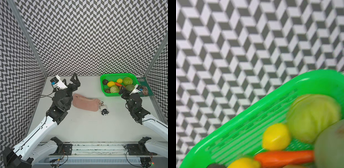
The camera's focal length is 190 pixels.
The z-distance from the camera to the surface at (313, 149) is 390 mm.
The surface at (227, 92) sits 480 mm from the camera.
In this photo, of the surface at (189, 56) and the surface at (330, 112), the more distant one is the surface at (189, 56).
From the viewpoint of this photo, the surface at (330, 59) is 552 mm away.
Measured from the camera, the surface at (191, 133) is 484 mm away.
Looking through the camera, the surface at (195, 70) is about 429 mm away.
